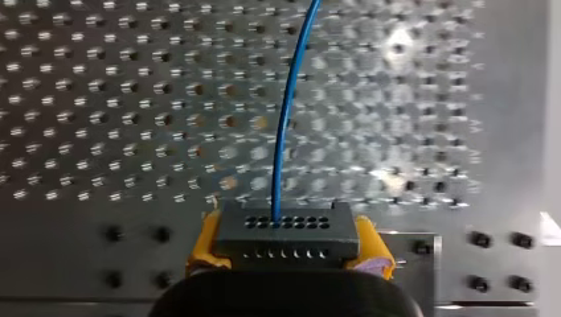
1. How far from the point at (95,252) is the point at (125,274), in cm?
Best guess: 2.3 centimeters.
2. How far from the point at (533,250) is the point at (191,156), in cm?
Best guess: 23.9 centimeters.
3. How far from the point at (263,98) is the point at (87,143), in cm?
Best guess: 11.5 centimeters.
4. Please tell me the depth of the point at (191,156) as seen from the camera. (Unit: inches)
It's 10.1 inches away.
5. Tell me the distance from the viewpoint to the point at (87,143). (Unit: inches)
Looks like 10.0 inches.
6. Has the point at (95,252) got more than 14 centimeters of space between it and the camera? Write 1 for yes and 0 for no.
1
